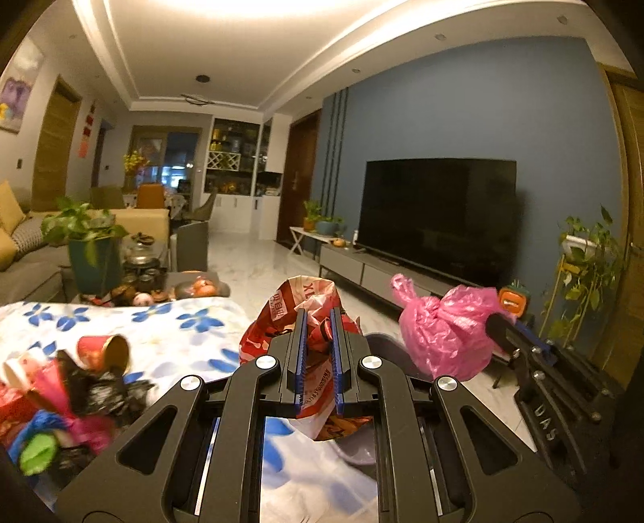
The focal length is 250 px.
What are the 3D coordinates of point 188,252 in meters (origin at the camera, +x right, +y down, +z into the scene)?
(-1.107, -0.040, 1.863)

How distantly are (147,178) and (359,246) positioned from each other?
13.716ft

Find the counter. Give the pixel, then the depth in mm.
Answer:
[189, 322], 402 mm

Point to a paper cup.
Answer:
(107, 352)

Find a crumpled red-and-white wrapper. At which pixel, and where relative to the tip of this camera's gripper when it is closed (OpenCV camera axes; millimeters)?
(284,308), offset (-20, -6, 6)

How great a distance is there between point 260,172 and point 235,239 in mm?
1402

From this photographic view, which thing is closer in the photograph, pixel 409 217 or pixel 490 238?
pixel 490 238

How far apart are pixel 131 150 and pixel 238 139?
2.226 m

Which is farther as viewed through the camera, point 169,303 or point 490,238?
point 490,238

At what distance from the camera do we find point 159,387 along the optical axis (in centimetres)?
23.5

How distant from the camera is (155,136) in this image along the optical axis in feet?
11.567

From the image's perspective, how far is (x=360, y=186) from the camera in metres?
2.478

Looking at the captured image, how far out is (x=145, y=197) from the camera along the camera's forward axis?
232.0 centimetres

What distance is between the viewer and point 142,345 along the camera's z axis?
1.002ft

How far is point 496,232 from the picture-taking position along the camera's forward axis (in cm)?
119.0

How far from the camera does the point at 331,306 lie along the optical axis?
129 mm

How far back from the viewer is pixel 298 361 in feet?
0.273

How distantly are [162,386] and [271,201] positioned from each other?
4.346m

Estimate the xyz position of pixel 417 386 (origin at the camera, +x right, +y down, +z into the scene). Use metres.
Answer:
(0.034, 0.045, 0.073)

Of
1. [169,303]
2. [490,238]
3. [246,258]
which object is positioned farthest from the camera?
[246,258]
